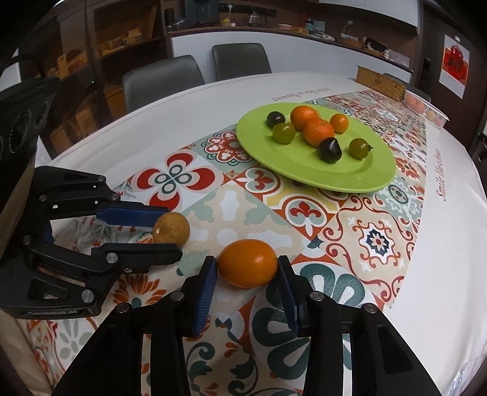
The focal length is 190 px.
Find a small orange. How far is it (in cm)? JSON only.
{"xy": [247, 263], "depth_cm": 10.2}
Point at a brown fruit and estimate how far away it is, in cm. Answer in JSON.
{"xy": [171, 227], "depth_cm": 11.7}
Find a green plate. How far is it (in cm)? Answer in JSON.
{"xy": [296, 160], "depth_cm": 20.1}
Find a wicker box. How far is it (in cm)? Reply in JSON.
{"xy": [367, 77], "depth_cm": 59.4}
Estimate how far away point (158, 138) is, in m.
0.259
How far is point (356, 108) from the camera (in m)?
0.360
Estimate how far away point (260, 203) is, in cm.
16.8
